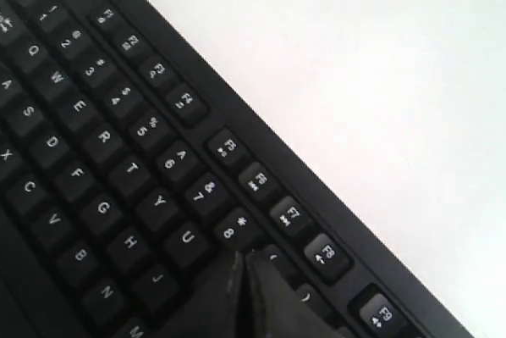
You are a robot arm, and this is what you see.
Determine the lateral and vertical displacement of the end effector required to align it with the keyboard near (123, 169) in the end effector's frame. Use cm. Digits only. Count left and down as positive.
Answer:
[4.8, -2.0]
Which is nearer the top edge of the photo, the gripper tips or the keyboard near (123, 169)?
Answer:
The keyboard near (123, 169)
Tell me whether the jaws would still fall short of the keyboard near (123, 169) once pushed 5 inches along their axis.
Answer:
Nope
